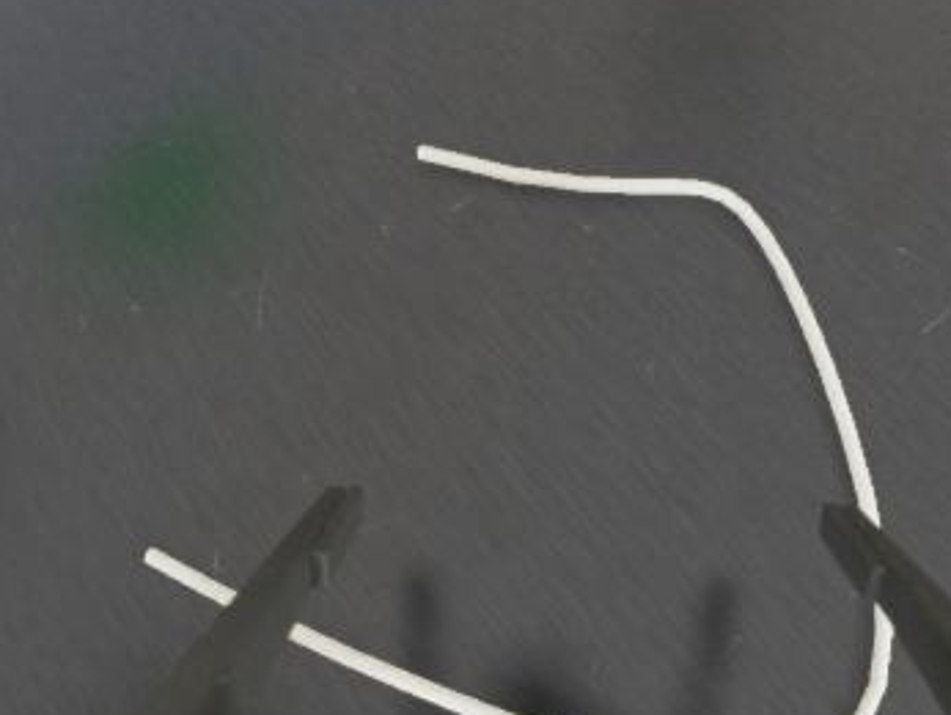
To line up on the spot at (144, 42), the camera view shows the gripper should go up.
To line up on the spot at (443, 548), the camera view shows the gripper should go down.
With the gripper as reference, the spot at (443, 548) sits to the left.
